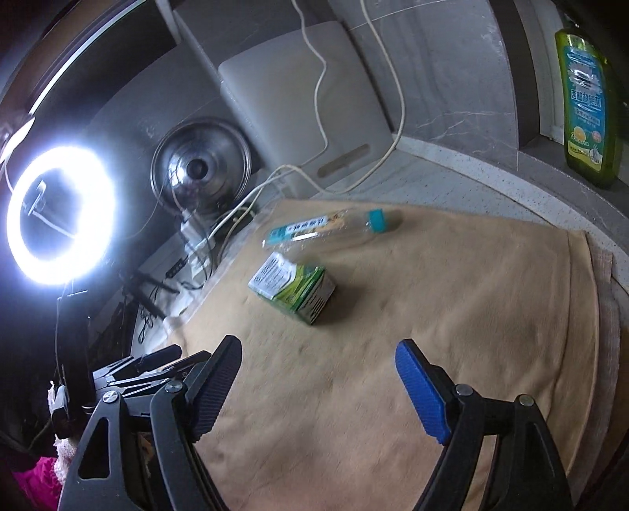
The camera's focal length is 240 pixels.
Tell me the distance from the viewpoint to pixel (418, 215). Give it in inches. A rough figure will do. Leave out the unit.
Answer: 13
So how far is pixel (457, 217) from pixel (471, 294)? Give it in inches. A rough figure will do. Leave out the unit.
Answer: 5
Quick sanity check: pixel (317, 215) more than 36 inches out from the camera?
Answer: no
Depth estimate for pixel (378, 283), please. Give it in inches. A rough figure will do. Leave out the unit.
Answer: 11
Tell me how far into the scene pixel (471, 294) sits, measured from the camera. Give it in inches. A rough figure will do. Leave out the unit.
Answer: 9
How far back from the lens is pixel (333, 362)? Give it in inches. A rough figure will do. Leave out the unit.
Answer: 10
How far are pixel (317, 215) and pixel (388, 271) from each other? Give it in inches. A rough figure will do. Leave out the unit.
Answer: 8
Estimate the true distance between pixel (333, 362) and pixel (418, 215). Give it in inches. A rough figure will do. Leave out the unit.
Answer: 9
